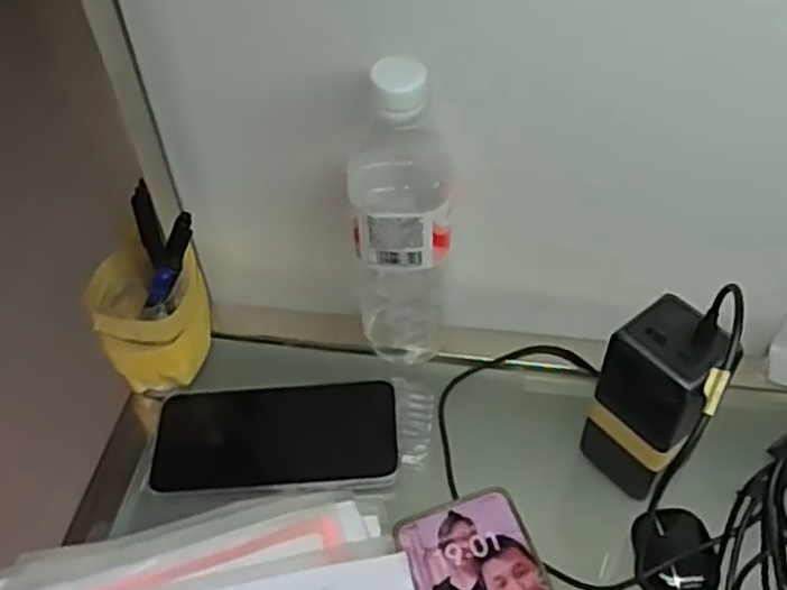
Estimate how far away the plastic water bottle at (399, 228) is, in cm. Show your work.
Edges: (399, 55), (399, 361)
Real size ≈ 19.8 cm
Size in the image = 361 - 55 = 306 px
Focal length ≈ 790 px
Depth = focal length × real size / size in the image = 790 × 19.8 / 306 = 51.1 cm
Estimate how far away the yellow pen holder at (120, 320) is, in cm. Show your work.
Edges: (136, 237), (136, 392)
Real size ≈ 11.0 cm
Size in the image = 392 - 237 = 155 px
Depth = focal length × real size / size in the image = 790 × 11.0 / 155 = 56.1 cm
